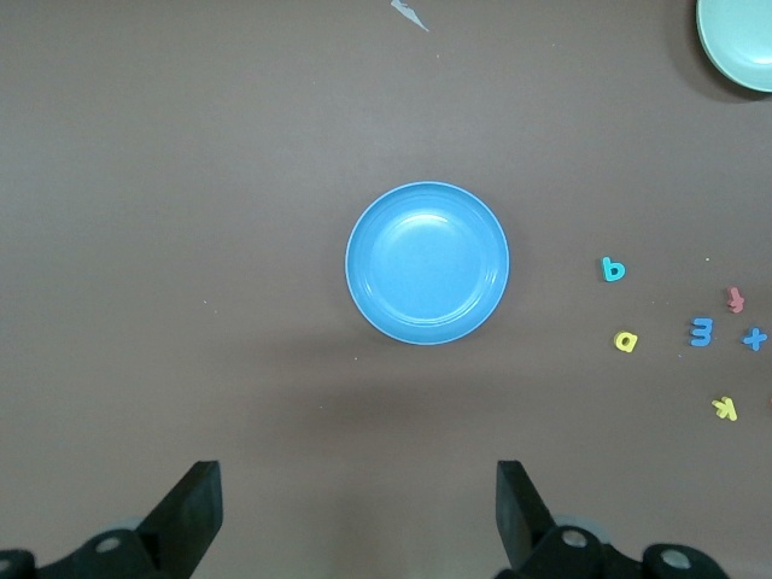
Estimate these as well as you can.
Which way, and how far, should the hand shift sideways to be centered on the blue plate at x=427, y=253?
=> Roughly 5.6 cm right for the blue plate at x=427, y=253.
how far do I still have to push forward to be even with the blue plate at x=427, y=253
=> Roughly 42.1 cm.
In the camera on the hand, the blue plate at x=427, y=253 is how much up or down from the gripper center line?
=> Target offset 7.6 cm up.
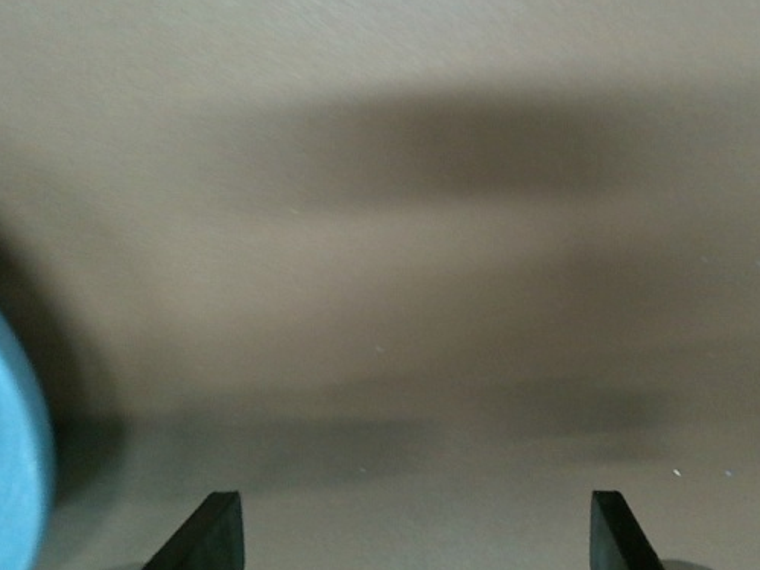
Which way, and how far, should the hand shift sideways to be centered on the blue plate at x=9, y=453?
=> Roughly 13.1 cm left for the blue plate at x=9, y=453.
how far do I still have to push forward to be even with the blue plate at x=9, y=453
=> Roughly 2.1 cm.
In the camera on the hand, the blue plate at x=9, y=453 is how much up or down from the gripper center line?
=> Target offset 0.6 cm up.
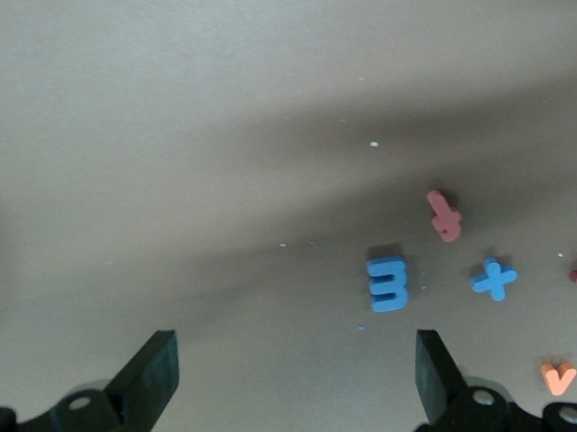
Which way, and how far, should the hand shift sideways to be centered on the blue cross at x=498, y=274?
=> Roughly 12.5 cm right for the blue cross at x=498, y=274.
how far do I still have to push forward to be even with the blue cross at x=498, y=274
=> Roughly 10.0 cm.
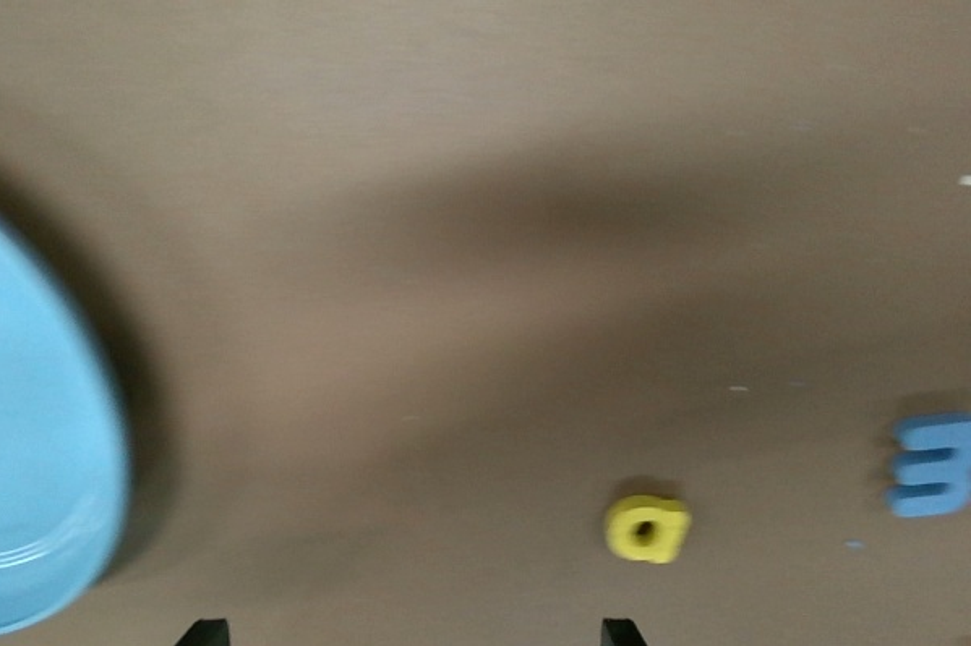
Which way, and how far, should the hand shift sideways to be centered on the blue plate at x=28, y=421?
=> Roughly 13.9 cm left for the blue plate at x=28, y=421.
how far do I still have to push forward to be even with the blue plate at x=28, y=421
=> Roughly 5.7 cm.
